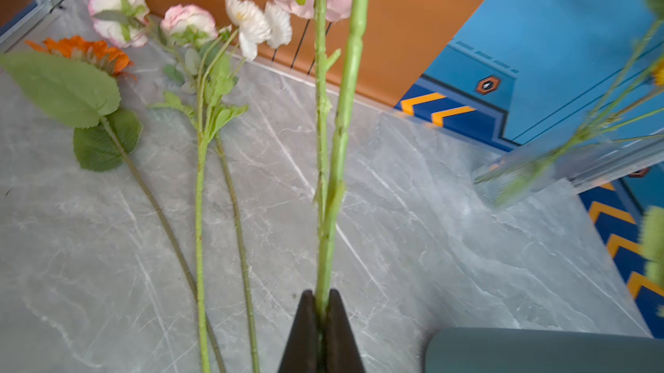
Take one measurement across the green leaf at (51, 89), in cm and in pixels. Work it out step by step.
True size ≈ 5.9 cm
Opposite edges: (41, 109), (68, 59)
Size in the image = √((68 - 41)² + (109 - 59)²) = 57 px
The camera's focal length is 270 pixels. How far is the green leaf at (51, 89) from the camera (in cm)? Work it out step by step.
Depth = focal length · true size / size in the image = 270 · 5.9 / 57 = 27.9 cm
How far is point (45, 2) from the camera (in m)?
0.391
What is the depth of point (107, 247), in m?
0.262
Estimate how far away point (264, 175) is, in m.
0.366
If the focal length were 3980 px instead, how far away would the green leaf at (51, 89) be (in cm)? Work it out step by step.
Depth = focal length · true size / size in the image = 3980 · 5.9 / 57 = 412.0 cm
